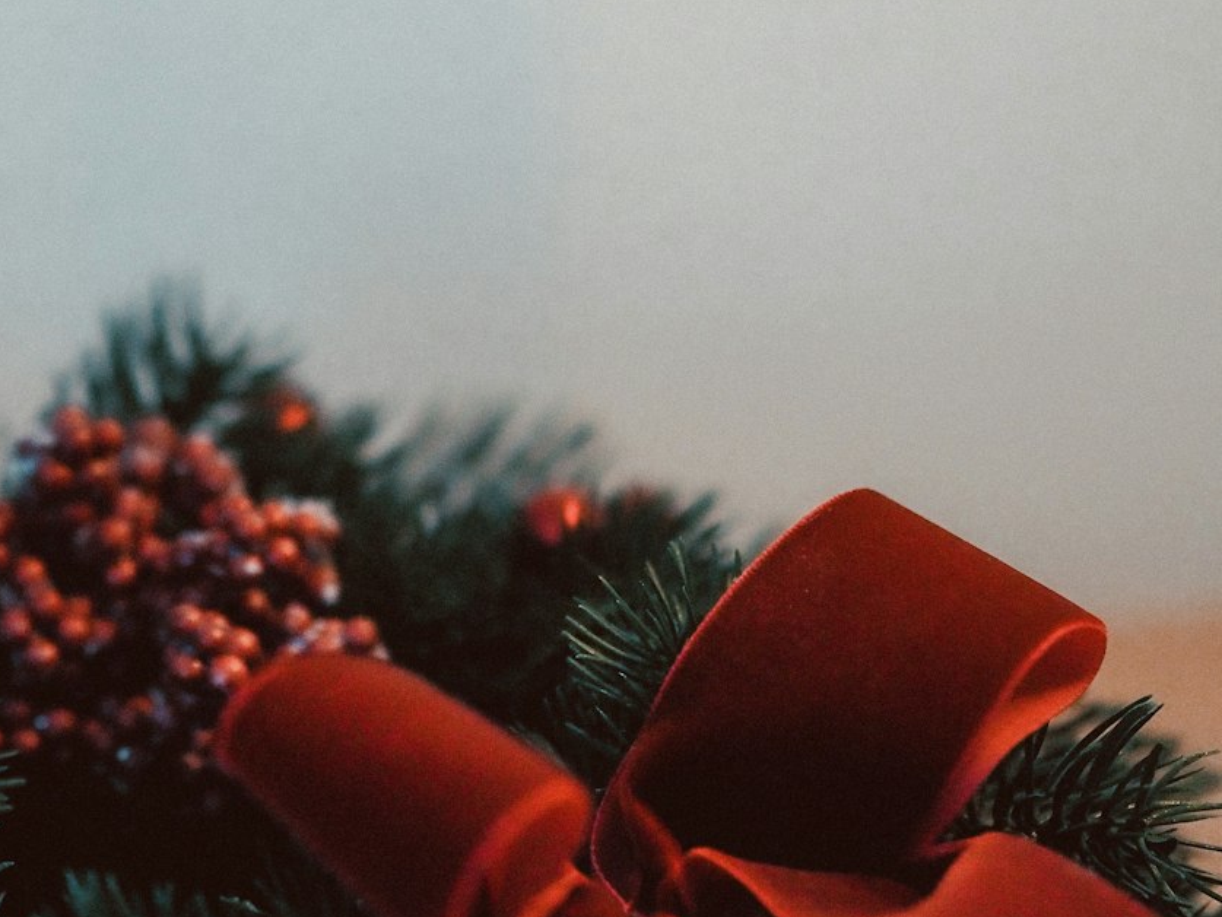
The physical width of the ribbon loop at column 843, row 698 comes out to 1.8 in.
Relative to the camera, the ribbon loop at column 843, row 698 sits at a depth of 12.4 in.
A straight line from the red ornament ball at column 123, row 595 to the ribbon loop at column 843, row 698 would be 6.7 in long.
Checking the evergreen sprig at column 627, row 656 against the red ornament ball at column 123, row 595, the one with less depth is the evergreen sprig.
